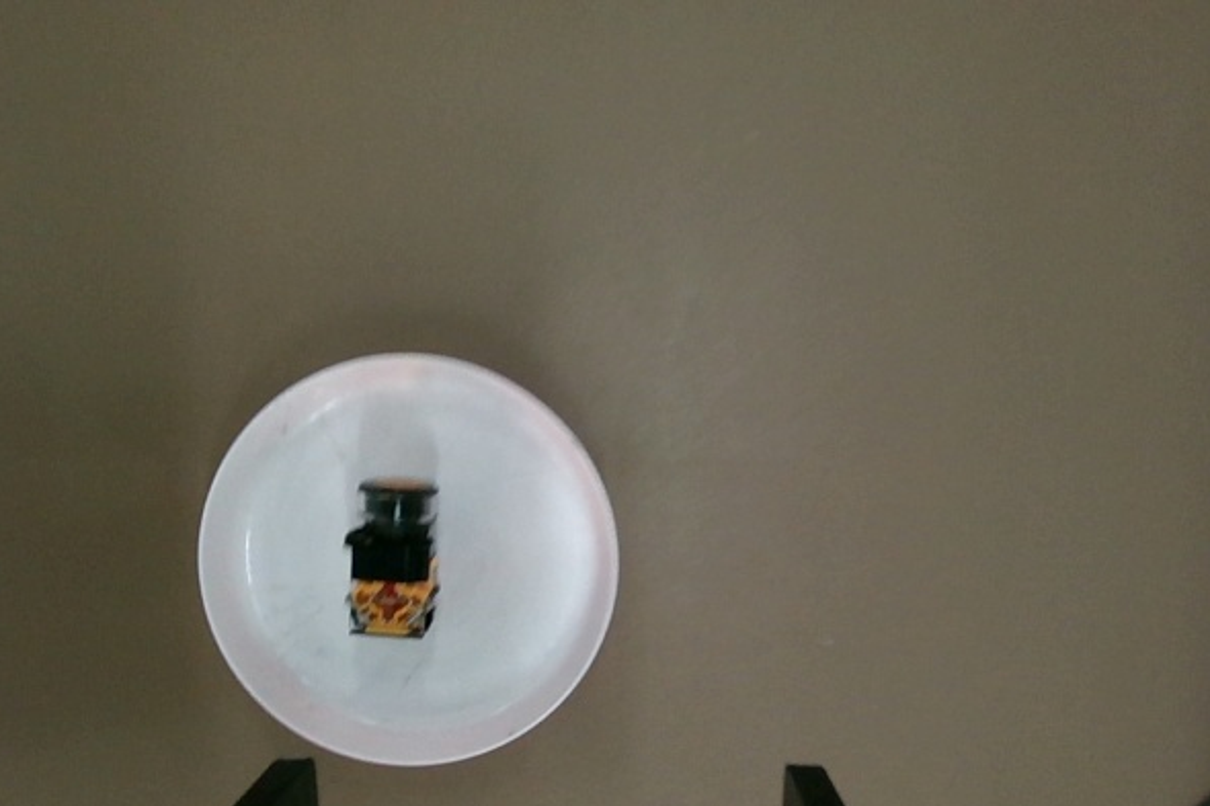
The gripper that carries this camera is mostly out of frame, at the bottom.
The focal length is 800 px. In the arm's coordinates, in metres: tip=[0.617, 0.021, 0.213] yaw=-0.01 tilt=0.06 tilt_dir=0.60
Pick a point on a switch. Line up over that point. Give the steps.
Switch: pixel (394, 558)
Where the gripper would land: (562, 589)
Error right in the picture: about -0.071 m
Error up in the picture: about 0.018 m
Picture right, in the arm's axes = (cos(yaw), sin(yaw)) = (cos(-0.01), sin(-0.01)) = (1.000, -0.010)
Picture up, in the arm's axes = (-sin(yaw), cos(yaw)) = (0.010, 1.000)
Move = error right * picture right + error up * picture up = -0.071 * (1.000, -0.010) + 0.018 * (0.010, 1.000) = (-0.071, 0.019) m
Target = tip + move = (0.617, 0.021) + (-0.071, 0.019) = (0.546, 0.040) m
Length of the move = sqrt((-0.071)^2 + 0.019^2) = 0.073 m
Lined up to begin with (within 0.02 m)? 0.073 >= 0.02, so no
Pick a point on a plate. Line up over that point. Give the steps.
Plate: pixel (513, 628)
Where the gripper would land: (562, 589)
Error right in the picture: about -0.023 m
Error up in the picture: about -0.018 m
Picture right, in the arm's axes = (cos(yaw), sin(yaw)) = (cos(-0.01), sin(-0.01)) = (1.000, -0.010)
Picture up, in the arm's axes = (-sin(yaw), cos(yaw)) = (0.010, 1.000)
Move = error right * picture right + error up * picture up = -0.023 * (1.000, -0.010) + (-0.018) * (0.010, 1.000) = (-0.023, -0.018) m
Target = tip + move = (0.617, 0.021) + (-0.023, -0.018) = (0.594, 0.003) m
Length of the move = sqrt((-0.023)^2 + (-0.018)^2) = 0.029 m
Lined up to begin with (within 0.02 m)? 0.029 >= 0.02, so no
